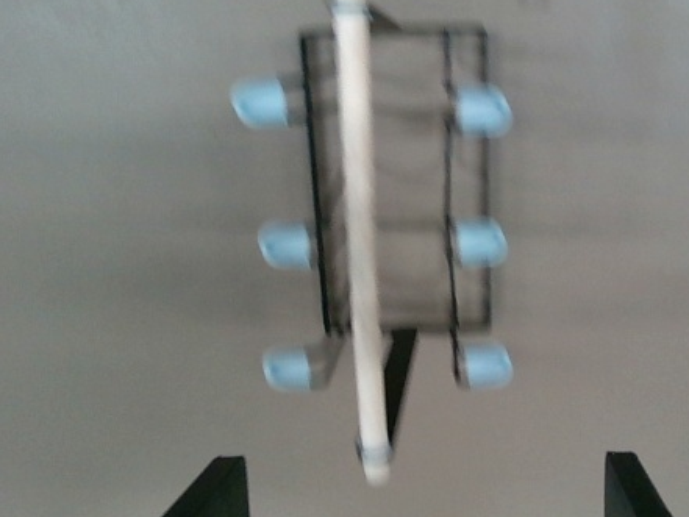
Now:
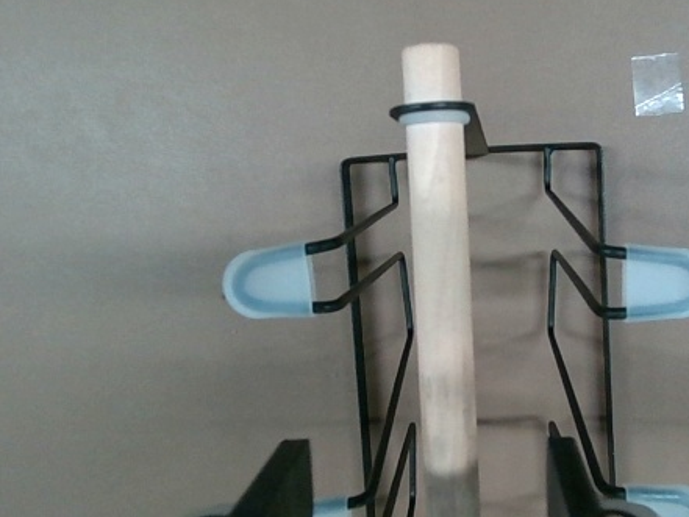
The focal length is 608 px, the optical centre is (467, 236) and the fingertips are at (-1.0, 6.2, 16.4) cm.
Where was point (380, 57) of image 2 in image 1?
out of view
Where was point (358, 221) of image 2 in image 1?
[312, 77]
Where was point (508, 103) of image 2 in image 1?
out of view
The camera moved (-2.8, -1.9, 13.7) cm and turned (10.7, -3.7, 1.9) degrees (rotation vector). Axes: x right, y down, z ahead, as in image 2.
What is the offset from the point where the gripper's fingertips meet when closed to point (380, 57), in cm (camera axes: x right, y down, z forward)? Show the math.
In image 1: out of view, so can't triangulate
Depth by eye: about 30.9 cm
Right of the camera = (x - centre x) * depth / focal length = (380 - 467) * 30.9 / 608 = -4.4 cm
Down from the camera = (y - centre y) * depth / focal length = (57 - 236) * 30.9 / 608 = -9.1 cm
Offset = (right, down, depth) - fingertips = (-4.4, -9.1, 30.9) - (-1.0, 6.2, 16.4) = (-3.4, -15.3, 14.5) cm
Is that point where the fingertips would close? no
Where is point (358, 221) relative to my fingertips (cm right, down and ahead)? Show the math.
In image 1: (312, 77)
Lens distortion: small
With the camera's turn undone = (312, 77) rotated by (-10.7, 3.7, -1.9) degrees = (354, 200)
Disparity in y = 200 - 221 = -21 px
Pixels from centre = 200 - 236 = -36 px
Depth = (focal length * move down - pixels from centre * move ahead) / disparity = (608 * (-1.9) - (-36) * 13.7) / (-21) = (-1155.2 - (-493.2)) / (-21) = -662 / (-21) = 31.5 cm
Right of the camera = (x - centre x) * depth / focal length = (358 - 467) * 31.5 / 608 = -5.6 cm
Down from the camera = (y - centre y) * depth / focal length = (221 - 236) * 31.5 / 608 = -0.8 cm
Offset = (right, down, depth) - fingertips = (-5.6, -0.8, 31.5) - (-1.0, 6.2, 16.4) = (-4.6, -7.0, 15.1) cm
Is that point where the fingertips would close? no
